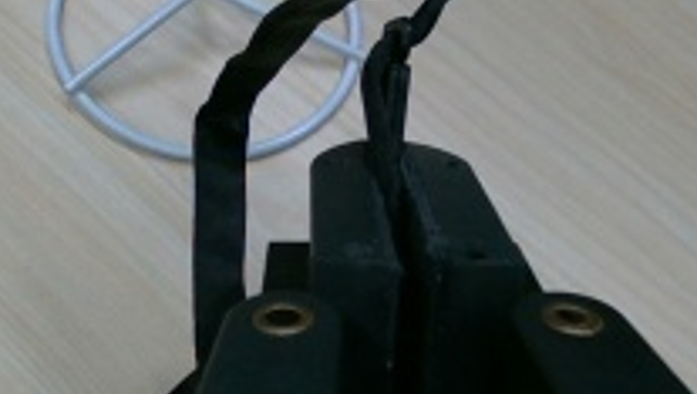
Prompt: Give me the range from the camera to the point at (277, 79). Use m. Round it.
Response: 0.32 metres.

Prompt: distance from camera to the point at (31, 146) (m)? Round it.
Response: 0.28 metres.

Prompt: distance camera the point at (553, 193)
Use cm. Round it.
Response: 32 centimetres.

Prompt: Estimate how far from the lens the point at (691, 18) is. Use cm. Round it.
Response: 38 centimetres.

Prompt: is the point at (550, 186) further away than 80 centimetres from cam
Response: No.

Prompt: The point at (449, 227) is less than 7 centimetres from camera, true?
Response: No.

